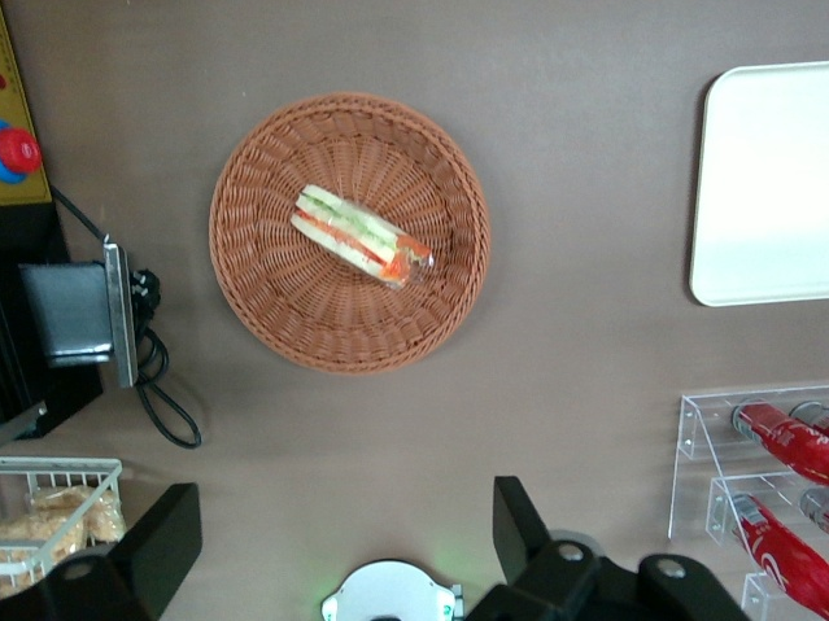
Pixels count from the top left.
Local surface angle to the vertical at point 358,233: 48°
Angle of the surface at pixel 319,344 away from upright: 39°
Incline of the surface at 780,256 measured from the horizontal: 1°
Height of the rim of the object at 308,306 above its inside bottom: 4.2 centimeters
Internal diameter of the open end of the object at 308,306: 27.5 centimeters
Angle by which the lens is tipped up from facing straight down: 15°
